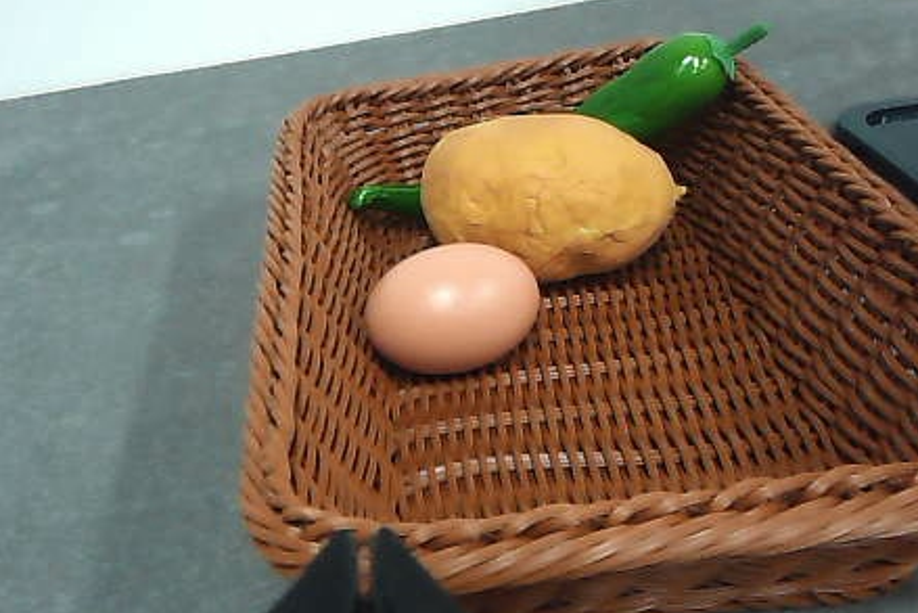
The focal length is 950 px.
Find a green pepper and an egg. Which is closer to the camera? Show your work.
Green pepper: pixel (666, 82), depth ≈ 38.0 cm
Egg: pixel (452, 308), depth ≈ 31.0 cm
Comparison: 31.0 < 38.0
Closer to the camera: egg
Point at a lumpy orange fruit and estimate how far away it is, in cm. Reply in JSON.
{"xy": [551, 193], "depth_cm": 33.4}
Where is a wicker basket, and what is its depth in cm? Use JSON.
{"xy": [850, 350], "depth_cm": 27.8}
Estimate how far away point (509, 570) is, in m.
0.20
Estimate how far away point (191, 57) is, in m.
0.69
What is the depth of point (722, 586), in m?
0.23
